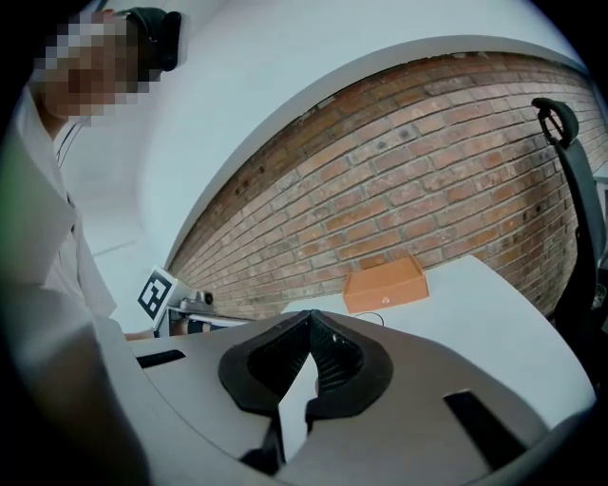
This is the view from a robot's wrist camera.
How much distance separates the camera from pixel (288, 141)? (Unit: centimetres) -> 49.8
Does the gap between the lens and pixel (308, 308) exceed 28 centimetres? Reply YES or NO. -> YES
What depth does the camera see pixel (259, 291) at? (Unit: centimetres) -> 80.6
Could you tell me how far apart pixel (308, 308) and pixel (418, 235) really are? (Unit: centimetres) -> 50.8
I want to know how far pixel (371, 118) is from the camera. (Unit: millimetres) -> 363
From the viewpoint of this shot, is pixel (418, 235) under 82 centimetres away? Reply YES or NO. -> YES
